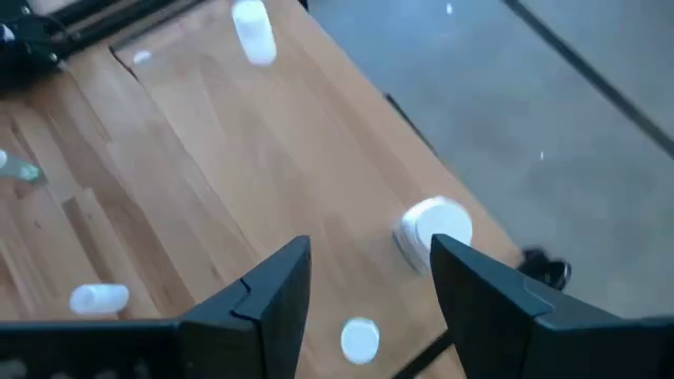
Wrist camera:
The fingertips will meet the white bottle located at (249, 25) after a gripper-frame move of 101 mm to the left, 89 mm up and 261 mm forward.
